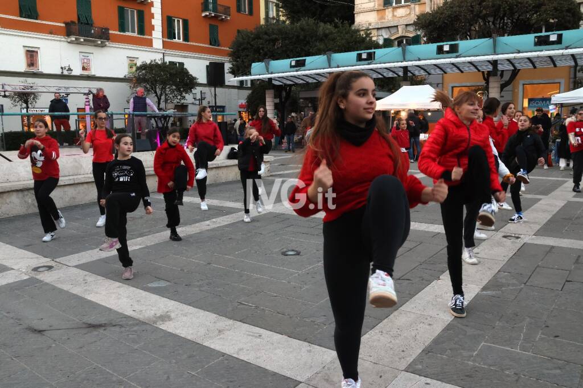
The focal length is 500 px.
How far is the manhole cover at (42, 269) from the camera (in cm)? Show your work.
Opposite edges: (31, 270), (53, 266)
True size ~ 24.3 cm
Size in pixels = sqrt((53 - 31)**2 + (270 - 266)**2) = 22 px
Depth = focal length * true size / size in pixels = 500 * 24.3 / 22 = 552.3 cm
